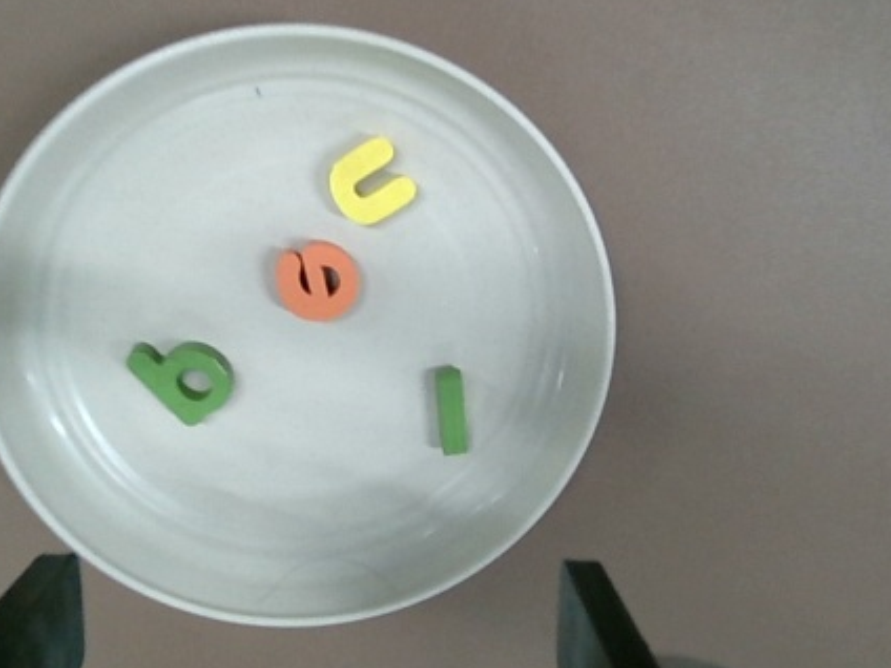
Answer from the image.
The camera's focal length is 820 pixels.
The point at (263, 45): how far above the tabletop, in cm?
2.1 centimetres
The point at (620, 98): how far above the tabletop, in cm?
0.0 centimetres
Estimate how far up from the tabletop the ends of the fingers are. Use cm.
12.1 centimetres
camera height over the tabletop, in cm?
26.2 centimetres
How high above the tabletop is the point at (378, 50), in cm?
2.3 centimetres
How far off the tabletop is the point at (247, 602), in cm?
1.7 centimetres
